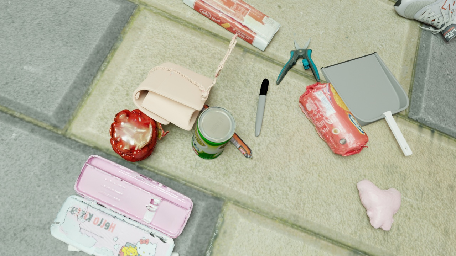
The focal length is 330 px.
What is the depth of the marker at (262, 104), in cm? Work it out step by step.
Edges: (265, 78), (255, 136)
Physical span across the view ≈ 12.5 cm
Apparent span = sqrt((265 - 255)^2 + (136 - 78)^2) = 59 px
Distance from the camera = focal length * physical span / apparent span = 330 * 12.5 / 59 = 69.9 cm
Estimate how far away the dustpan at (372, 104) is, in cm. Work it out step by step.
Edges: (342, 61), (411, 154)
Physical span across the view ≈ 26.4 cm
Apparent span = sqrt((411 - 342)^2 + (154 - 61)^2) = 116 px
Distance from the camera = focal length * physical span / apparent span = 330 * 26.4 / 116 = 75.1 cm
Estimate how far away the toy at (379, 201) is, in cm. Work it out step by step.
Edges: (359, 181), (389, 230)
Physical span across the view ≈ 11.4 cm
Apparent span = sqrt((389 - 359)^2 + (230 - 181)^2) = 57 px
Distance from the camera = focal length * physical span / apparent span = 330 * 11.4 / 57 = 66.0 cm
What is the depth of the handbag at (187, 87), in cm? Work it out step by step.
Edges: (236, 33), (185, 130)
Physical span across the view ≈ 19.7 cm
Apparent span = sqrt((236 - 185)^2 + (130 - 33)^2) = 110 px
Distance from the camera = focal length * physical span / apparent span = 330 * 19.7 / 110 = 59.1 cm
